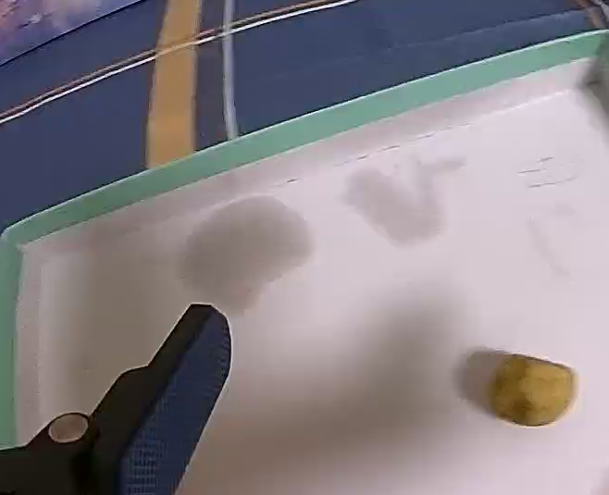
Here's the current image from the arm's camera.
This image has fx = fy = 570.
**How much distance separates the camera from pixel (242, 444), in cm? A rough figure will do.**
Close to 20 centimetres.

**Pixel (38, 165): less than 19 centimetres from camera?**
no

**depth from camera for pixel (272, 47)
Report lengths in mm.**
That's 292 millimetres.

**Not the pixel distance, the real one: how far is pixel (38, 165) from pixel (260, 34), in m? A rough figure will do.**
Close to 0.15 metres.

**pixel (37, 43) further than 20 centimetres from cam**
yes

